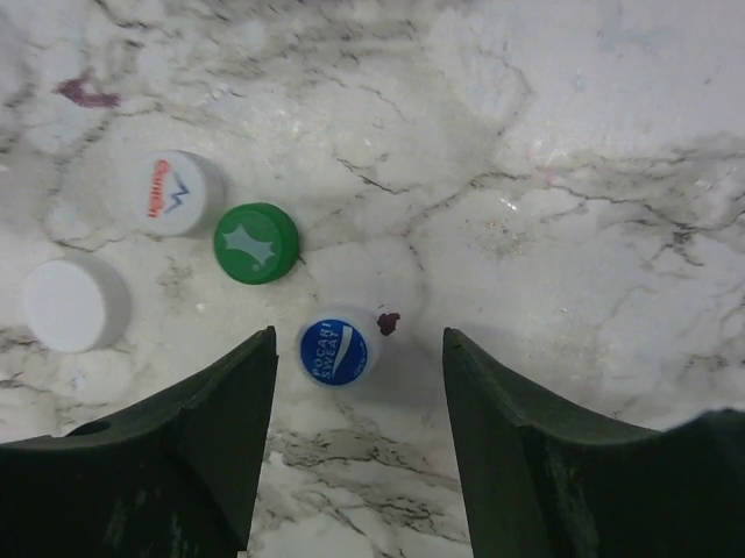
Input: i need the depth for the green cap located at (257,243)
(in cm) Return JSON.
Output: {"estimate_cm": 16.1}
Input: What's the distance from the claw tips to the logo-marked white cap located at (176,192) (cm)? Return JSON.
Output: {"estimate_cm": 8.5}
Input: how far forward must the claw go to be level with the plain white cap located at (73,305)
(in cm) Return JSON.
Output: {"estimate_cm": 2.8}
Input: From the jaws, how far left or right is the blue-printed cap located at (334,352) (cm)? Return JSON. Positive means right.
Output: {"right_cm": -0.8}
Input: how much left or right till im lined up with the plain white cap located at (73,305)
(in cm) Return JSON. Use signs: + is right.
Output: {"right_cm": -11.4}
Input: If you want to line up with the green cap located at (257,243), is it a left or a right move? Return JSON.
Output: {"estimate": "left"}
Input: What distance separates the blue-printed cap located at (334,352) from the camera (cm)? Return JSON.
Output: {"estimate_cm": 15.6}
